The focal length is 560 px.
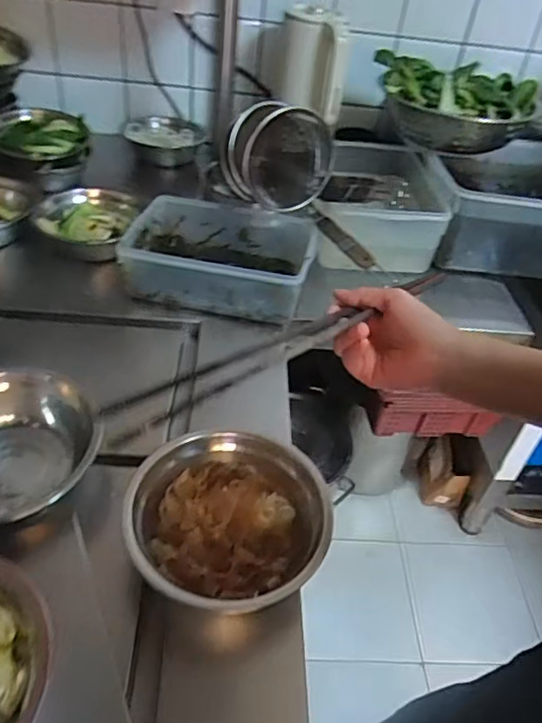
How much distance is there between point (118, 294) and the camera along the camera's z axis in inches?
32.92

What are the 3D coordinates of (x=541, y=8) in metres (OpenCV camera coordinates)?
(0.580, -0.757, 1.198)

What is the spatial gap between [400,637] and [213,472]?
960 millimetres

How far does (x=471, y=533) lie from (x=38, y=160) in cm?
135.1

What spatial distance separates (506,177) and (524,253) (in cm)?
23.9

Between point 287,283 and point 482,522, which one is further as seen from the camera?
point 482,522

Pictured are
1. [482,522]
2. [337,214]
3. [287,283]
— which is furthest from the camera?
[482,522]

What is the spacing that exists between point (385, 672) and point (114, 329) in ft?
3.230

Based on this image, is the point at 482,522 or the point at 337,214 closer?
the point at 337,214

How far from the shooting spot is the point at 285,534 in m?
0.558

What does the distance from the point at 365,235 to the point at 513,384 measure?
541 millimetres

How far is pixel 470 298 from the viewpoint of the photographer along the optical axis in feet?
3.093

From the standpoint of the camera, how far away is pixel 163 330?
2.648ft

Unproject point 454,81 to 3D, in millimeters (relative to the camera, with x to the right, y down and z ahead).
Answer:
(358, -546, 1092)

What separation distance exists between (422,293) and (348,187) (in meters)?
0.217

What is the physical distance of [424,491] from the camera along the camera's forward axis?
1.570m

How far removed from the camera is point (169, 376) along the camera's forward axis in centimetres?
83.1

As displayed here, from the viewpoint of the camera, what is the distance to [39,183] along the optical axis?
1.033 meters

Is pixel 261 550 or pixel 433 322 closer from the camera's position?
pixel 433 322

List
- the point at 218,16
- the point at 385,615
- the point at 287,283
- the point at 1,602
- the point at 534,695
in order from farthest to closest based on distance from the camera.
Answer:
the point at 385,615 → the point at 218,16 → the point at 287,283 → the point at 1,602 → the point at 534,695

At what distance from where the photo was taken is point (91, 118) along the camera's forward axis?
1.282 m

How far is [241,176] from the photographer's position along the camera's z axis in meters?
0.886

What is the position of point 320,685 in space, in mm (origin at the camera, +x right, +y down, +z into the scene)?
(106, 697, 1202)
